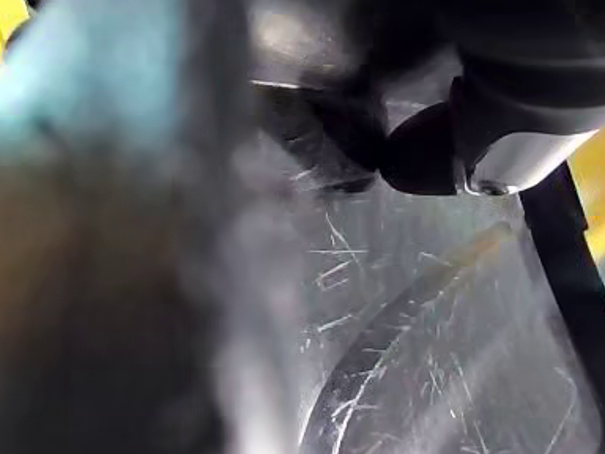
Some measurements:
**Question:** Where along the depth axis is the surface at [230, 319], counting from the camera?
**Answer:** About 2.5 inches

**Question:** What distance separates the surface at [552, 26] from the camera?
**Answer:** About 1.9 inches

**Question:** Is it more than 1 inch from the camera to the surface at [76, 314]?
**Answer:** Yep

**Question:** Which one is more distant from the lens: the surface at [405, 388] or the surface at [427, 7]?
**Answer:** The surface at [405, 388]

